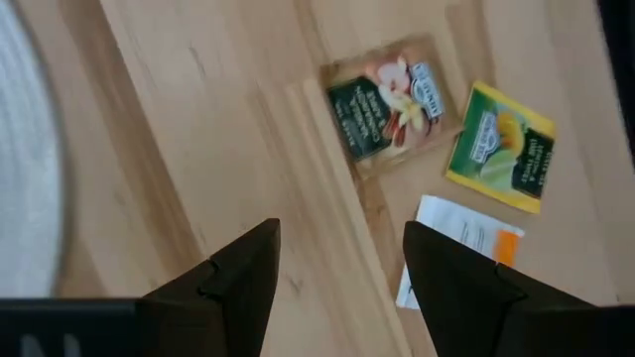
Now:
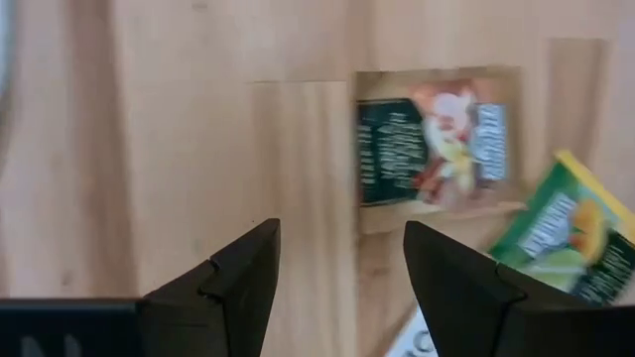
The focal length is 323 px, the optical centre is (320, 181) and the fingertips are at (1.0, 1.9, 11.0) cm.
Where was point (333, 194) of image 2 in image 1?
[330, 162]
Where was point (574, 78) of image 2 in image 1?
[468, 29]
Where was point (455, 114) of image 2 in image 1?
[397, 77]
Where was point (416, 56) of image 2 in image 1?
[357, 43]
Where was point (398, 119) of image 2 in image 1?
[360, 92]
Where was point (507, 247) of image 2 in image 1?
[462, 161]
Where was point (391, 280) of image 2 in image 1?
[390, 211]
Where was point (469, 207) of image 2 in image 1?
[426, 141]
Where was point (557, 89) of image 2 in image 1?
[459, 40]
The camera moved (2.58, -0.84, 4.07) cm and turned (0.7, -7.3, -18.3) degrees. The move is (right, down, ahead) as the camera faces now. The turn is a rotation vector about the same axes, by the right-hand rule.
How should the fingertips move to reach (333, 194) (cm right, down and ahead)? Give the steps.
In image 1: (330, 162)
Lens distortion: small
Corrected for the turn = (330, 162) rotated by (-0.7, 7.3, 18.3) degrees = (376, 176)
Disparity in x = 376 − 333 = 43 px
Pixels from centre = 376 − 320 = 56 px
Depth = (focal length × move right − pixels from centre × move ahead) ÷ disparity = (323 × 2.58 − 56 × 4.07) ÷ 43 = (833.34 − 227.92) ÷ 43 = 605.42 ÷ 43 = 14.1 cm
Right of the camera = (x − centre x) × depth ÷ focal length = (333 − 320) × 14.1 ÷ 323 = 0.6 cm
Down from the camera = (y − centre y) × depth ÷ focal length = (194 − 181) × 14.1 ÷ 323 = 0.6 cm
Offset = (right, down, depth) − fingertips = (0.6, 0.6, 14.1) − (1.0, 1.9, 11.0) = (-0.4, -1.3, 3.1) cm
Between the fingers? no
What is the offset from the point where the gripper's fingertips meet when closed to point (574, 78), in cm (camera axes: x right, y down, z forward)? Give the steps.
In image 1: (468, 29)
Lens distortion: small
Corrected for the turn = (468, 29) rotated by (-0.7, 7.3, 18.3) degrees = (564, 87)
Disparity in x = 564 − 574 = -10 px
Pixels from centre = 564 − 320 = 244 px
Depth = (focal length × move right − pixels from centre × move ahead) ÷ disparity = (323 × 2.58 − 244 × 4.07) ÷ (-10) = (833.34 − 993.08) ÷ (-10) = -159.74 ÷ (-10) = 16.0 cm
Right of the camera ≈ 12.8 cm
Down from the camera ≈ -5.2 cm
Offset = (right, down, depth) − fingertips = (12.8, -5.2, 16.0) − (1.0, 1.9, 11.0) = (11.8, -7.1, 5.0) cm
Between the fingers? no
